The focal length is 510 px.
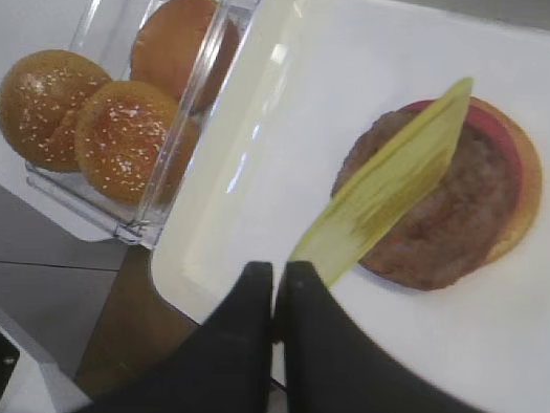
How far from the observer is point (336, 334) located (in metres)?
0.08

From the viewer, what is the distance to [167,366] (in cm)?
7.4

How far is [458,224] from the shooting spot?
247 mm

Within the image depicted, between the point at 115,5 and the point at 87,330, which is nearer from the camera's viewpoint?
the point at 115,5

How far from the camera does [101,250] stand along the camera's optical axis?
1406 mm

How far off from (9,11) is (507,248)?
0.54 metres

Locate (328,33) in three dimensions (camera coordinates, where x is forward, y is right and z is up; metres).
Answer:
(0.348, 0.037, 0.119)

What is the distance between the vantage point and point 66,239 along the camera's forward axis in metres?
1.31

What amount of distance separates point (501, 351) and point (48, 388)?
0.41 m

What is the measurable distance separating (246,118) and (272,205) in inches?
2.71

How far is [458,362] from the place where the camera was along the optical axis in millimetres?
273

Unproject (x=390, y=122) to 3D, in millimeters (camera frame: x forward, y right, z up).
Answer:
(271, 61, 45)

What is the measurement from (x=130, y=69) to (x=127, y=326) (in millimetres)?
1162

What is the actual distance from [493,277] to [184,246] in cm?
20.8

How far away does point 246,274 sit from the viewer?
110 millimetres

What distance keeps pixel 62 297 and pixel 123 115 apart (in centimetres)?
114.5

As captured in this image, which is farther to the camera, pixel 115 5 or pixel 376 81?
pixel 115 5

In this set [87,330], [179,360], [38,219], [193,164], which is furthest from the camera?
[87,330]

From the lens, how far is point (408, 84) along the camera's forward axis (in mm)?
313

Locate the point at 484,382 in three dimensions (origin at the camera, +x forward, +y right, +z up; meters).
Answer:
(0.265, 0.108, -0.090)

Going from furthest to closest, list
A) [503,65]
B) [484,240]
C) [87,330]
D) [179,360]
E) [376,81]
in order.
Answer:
[87,330], [376,81], [503,65], [484,240], [179,360]

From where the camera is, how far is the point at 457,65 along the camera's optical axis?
299mm

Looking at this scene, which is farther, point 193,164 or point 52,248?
point 52,248
